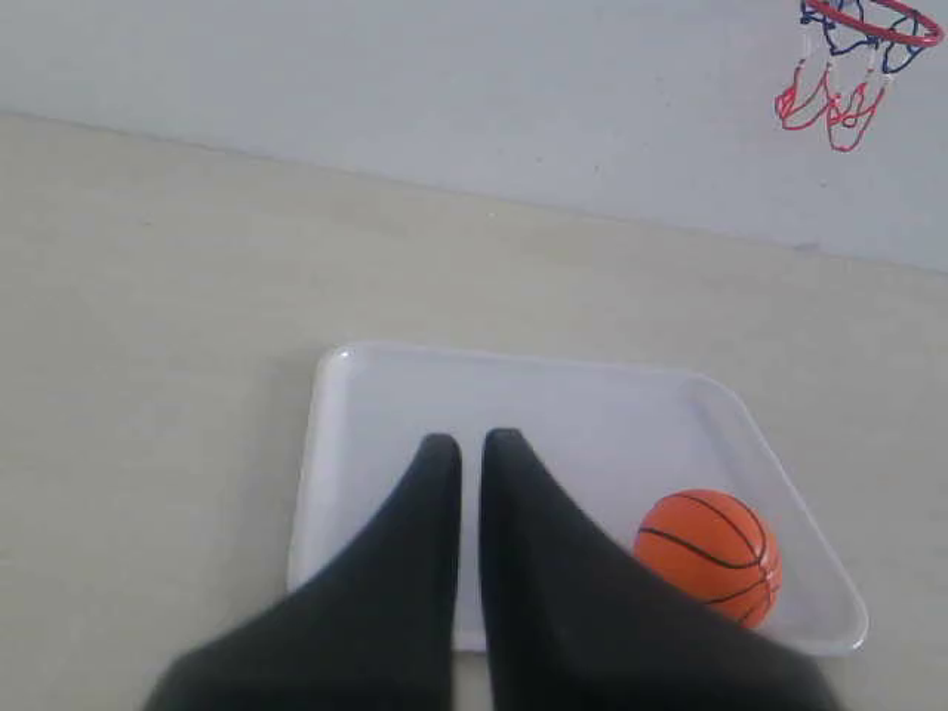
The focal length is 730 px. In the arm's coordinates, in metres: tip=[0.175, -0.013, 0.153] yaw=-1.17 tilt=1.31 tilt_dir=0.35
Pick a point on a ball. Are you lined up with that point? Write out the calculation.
Ball: at (710, 556)
Where the gripper would land, going straight down: below the image
Offset right in the image ≈ 0.119 m
Offset up in the image ≈ 0.102 m
Image right, in the arm's axes = (cos(yaw), sin(yaw)) = (cos(-1.17), sin(-1.17)) = (0.390, -0.921)
Image up, in the arm's axes = (-sin(yaw), cos(yaw)) = (0.921, 0.390)
Move = offset right × image right + offset up × image up = 0.119 × (0.390, -0.921) + 0.102 × (0.921, 0.390) = (0.140, -0.070) m
New position = tip + move = (0.175, -0.013) + (0.140, -0.070) = (0.315, -0.083) m
Distance to move = √(0.140² + (-0.070)²) = 0.157 m
Lined up (within 0.02 m)? 0.157 ≥ 0.02, so no
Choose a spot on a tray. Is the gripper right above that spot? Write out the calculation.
Tray: at (519, 385)
Where the gripper would land, going straight down: below the image
Offset right in the image ≈ 0.064 m
Offset up in the image ≈ 0.257 m
Image right, in the arm's axes = (cos(yaw), sin(yaw)) = (cos(-1.17), sin(-1.17)) = (0.390, -0.921)
Image up, in the arm's axes = (-sin(yaw), cos(yaw)) = (0.921, 0.390)
Move = offset right × image right + offset up × image up = 0.064 × (0.390, -0.921) + 0.257 × (0.921, 0.390) = (0.262, 0.041) m
New position = tip + move = (0.175, -0.013) + (0.262, 0.041) = (0.437, 0.028) m
Distance to move = √(0.262² + 0.041²) = 0.265 m
Lined up (within 0.02 m)? 0.265 ≥ 0.02, so no
